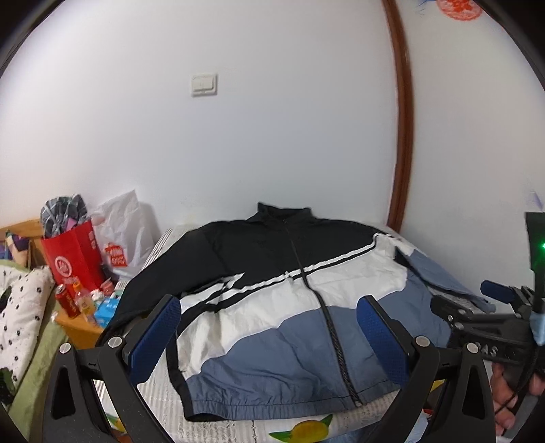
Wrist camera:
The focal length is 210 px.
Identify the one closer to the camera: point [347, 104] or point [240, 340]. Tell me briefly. Going with point [240, 340].
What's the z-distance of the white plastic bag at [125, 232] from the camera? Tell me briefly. That's 60.9 cm.
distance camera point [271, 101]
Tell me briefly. That's 61.9 cm.
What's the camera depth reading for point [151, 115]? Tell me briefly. The camera is 57.1 cm from point [151, 115].
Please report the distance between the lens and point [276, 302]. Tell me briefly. 39.2 cm from the camera.
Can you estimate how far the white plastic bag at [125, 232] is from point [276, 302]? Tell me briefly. ~57.6 cm
